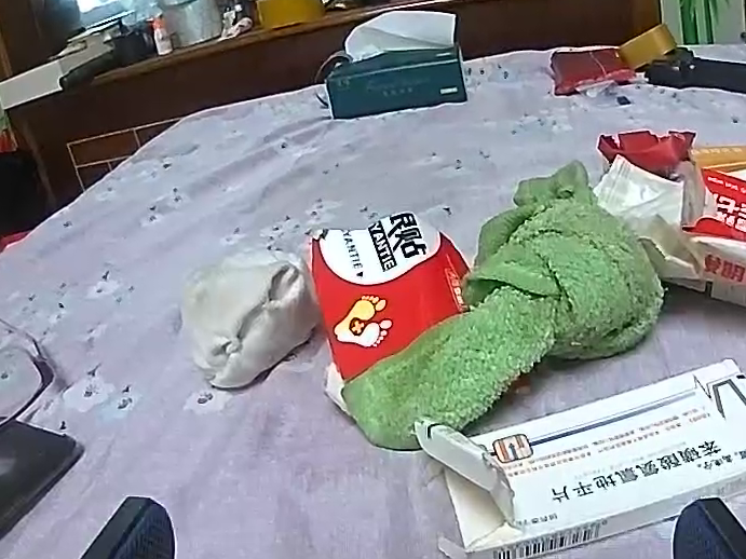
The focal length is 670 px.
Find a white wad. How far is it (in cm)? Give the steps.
Position in the image: (246, 315)
Edges: (228, 255), (270, 370)
Span in pixels = sqrt((270 - 228)^2 + (370 - 255)^2) = 122 px
Actual span ≈ 5.4 cm
Distance from the camera = focal length * actual span / span in pixels = 670 * 5.4 / 122 = 29.7 cm
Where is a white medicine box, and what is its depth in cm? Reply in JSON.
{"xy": [619, 466], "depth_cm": 19.9}
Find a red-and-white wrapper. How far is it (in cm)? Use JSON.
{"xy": [387, 299], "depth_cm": 26.6}
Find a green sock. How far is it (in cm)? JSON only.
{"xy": [527, 304], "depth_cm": 23.0}
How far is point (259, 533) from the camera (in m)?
0.217
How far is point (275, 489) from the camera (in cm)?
23.6
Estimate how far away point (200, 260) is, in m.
0.432
